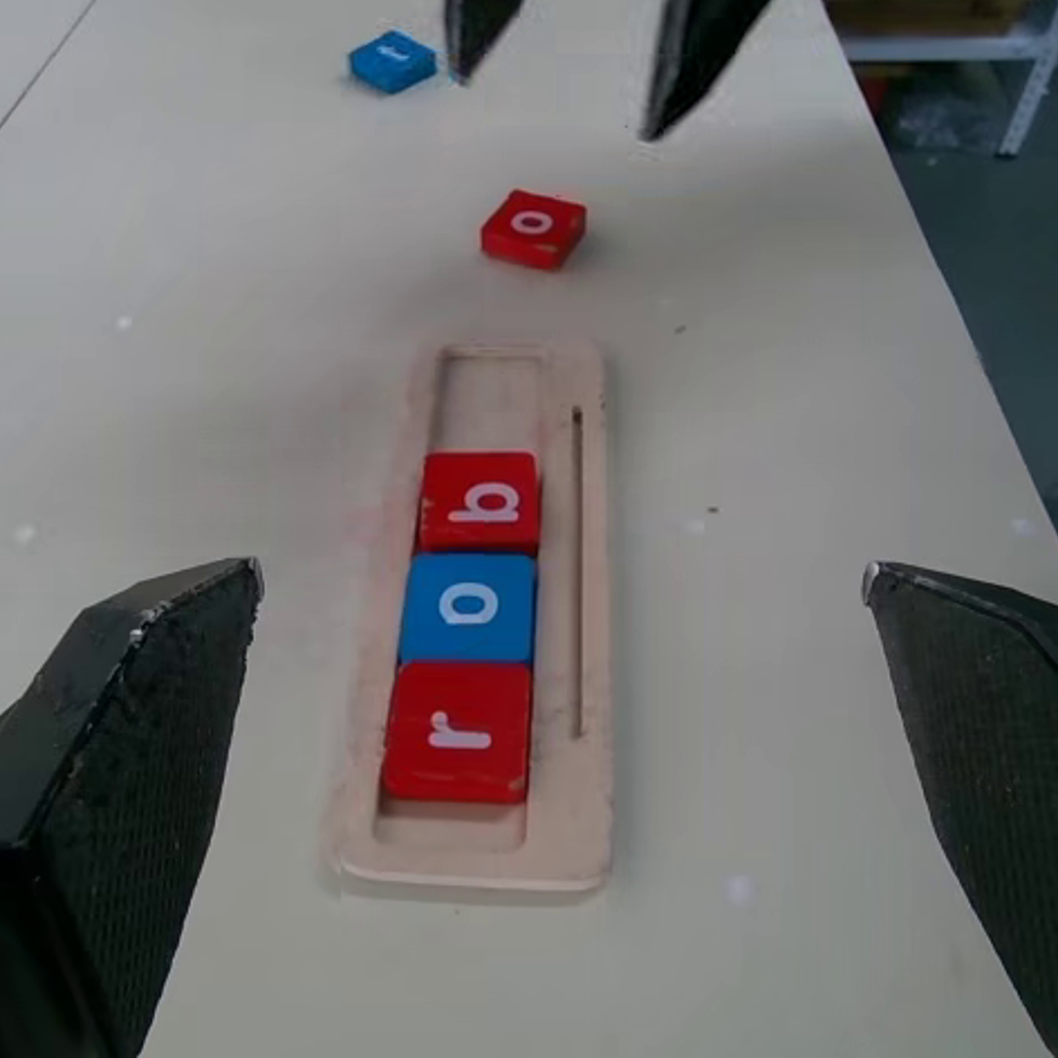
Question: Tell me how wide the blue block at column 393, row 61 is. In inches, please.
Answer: 1.3 inches

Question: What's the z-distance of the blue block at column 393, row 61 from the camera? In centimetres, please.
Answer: 38.1 centimetres

